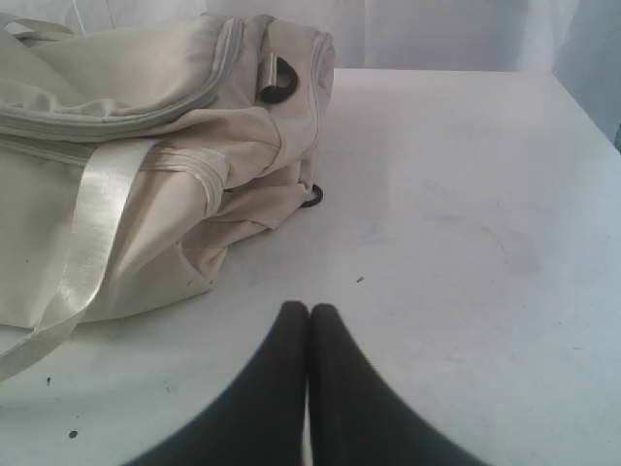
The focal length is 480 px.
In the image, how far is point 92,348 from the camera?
0.304 metres

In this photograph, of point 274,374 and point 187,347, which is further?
point 187,347

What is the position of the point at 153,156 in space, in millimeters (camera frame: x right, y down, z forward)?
(-86, -32, 267)

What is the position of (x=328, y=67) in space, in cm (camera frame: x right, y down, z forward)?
(1.5, -11.6, 38.1)

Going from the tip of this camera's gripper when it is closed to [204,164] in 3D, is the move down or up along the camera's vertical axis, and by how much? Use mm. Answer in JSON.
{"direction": "up", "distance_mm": 60}

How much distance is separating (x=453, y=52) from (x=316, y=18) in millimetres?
211

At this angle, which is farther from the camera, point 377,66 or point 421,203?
point 377,66

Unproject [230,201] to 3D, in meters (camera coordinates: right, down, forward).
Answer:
(-0.058, -0.009, 0.353)

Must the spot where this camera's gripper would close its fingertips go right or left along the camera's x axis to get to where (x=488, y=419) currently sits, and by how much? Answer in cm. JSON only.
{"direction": "right", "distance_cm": 9.8}

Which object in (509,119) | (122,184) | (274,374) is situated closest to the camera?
(274,374)

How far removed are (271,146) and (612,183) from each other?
32.8 cm

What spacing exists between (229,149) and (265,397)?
235 mm

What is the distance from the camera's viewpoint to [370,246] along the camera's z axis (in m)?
0.377

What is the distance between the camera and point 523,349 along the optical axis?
299 mm

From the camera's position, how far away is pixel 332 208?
0.417m

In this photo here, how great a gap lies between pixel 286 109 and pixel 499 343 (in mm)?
215

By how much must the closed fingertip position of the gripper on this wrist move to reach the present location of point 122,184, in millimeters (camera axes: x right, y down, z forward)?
(-97, -47, 132)

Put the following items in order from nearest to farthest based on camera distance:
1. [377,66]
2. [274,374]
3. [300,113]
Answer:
[274,374] < [300,113] < [377,66]

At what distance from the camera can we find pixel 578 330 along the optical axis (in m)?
0.310

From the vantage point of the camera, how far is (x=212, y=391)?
0.911 ft

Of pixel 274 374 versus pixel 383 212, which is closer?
pixel 274 374

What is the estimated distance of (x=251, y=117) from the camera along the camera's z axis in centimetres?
30.1

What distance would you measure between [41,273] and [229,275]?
12.1cm

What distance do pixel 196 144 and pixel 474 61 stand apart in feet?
1.879

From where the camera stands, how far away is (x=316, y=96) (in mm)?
364

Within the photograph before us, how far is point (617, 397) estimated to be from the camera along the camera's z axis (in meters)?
0.273

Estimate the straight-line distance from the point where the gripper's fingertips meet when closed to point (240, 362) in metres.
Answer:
0.187
